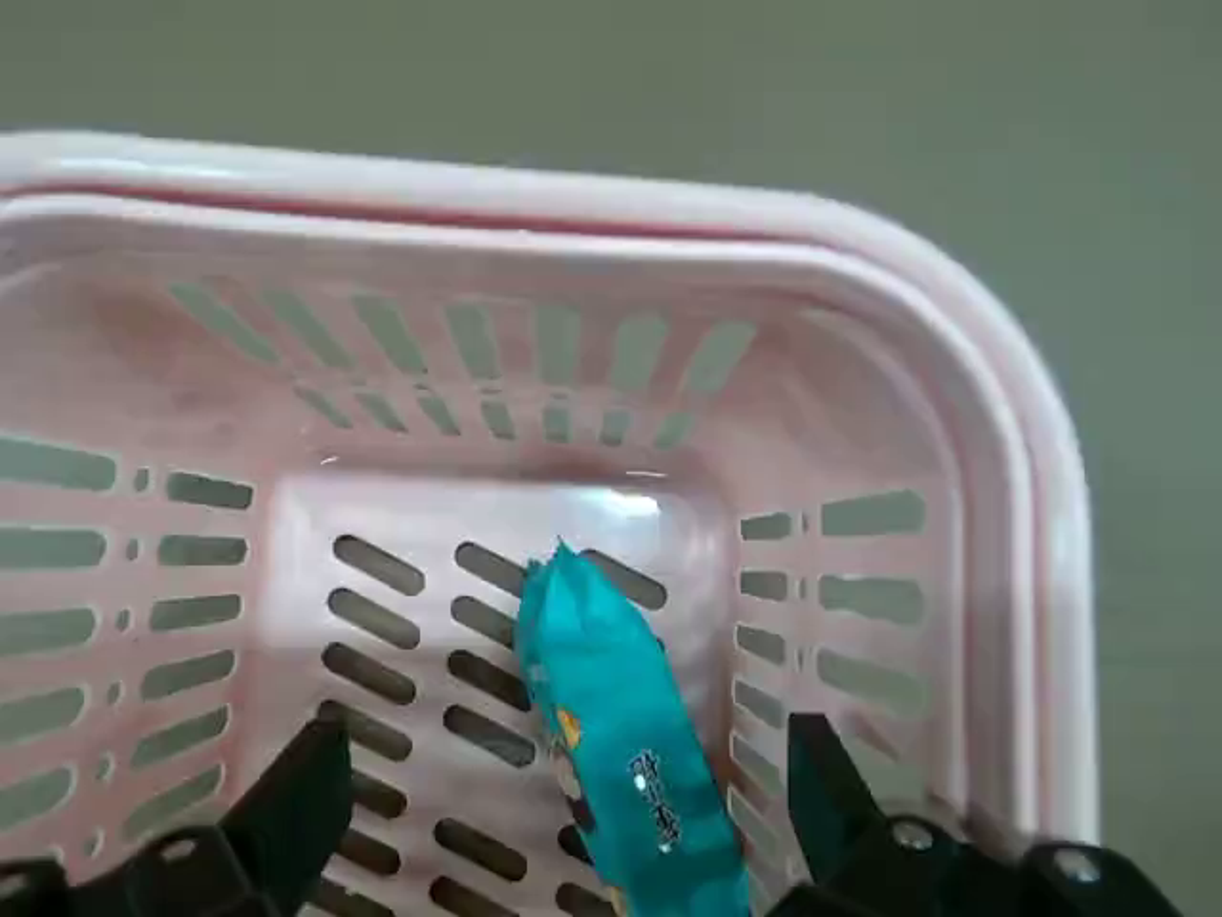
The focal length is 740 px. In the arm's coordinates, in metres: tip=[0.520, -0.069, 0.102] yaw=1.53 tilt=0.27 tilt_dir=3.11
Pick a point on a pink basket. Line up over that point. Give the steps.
Pink basket: at (917, 480)
Where the gripper would land: (583, 685)
Error right in the picture ≈ 0.057 m
Error up in the picture ≈ 0.045 m
Picture right, in the arm's axes = (cos(yaw), sin(yaw)) = (cos(1.53), sin(1.53)) = (0.041, 0.999)
Picture up, in the arm's axes = (-sin(yaw), cos(yaw)) = (-0.999, 0.041)
Move = error right · picture right + error up · picture up = 0.057 · (0.041, 0.999) + 0.045 · (-0.999, 0.041) = (-0.043, 0.059) m
Target = tip + move = (0.520, -0.069) + (-0.043, 0.059) = (0.477, -0.010) m
Length of the move = √((-0.043)² + 0.059²) = 0.073 m
Lined up before moving (within 0.02 m)? 0.073 ≥ 0.02, so no
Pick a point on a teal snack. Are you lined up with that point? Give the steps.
Teal snack: at (621, 746)
Where the gripper would land: (583, 685)
Error right in the picture ≈ 0.010 m
Error up in the picture ≈ -0.017 m
Picture right, in the arm's axes = (cos(yaw), sin(yaw)) = (cos(1.53), sin(1.53)) = (0.041, 0.999)
Picture up, in the arm's axes = (-sin(yaw), cos(yaw)) = (-0.999, 0.041)
Move = error right · picture right + error up · picture up = 0.010 · (0.041, 0.999) + (-0.017) · (-0.999, 0.041) = (0.017, 0.009) m
Target = tip + move = (0.520, -0.069) + (0.017, 0.009) = (0.537, -0.060) m
Length of the move = √(0.017² + 0.009²) = 0.019 m
Lined up (within 0.02 m)? 0.019 < 0.02, so yes
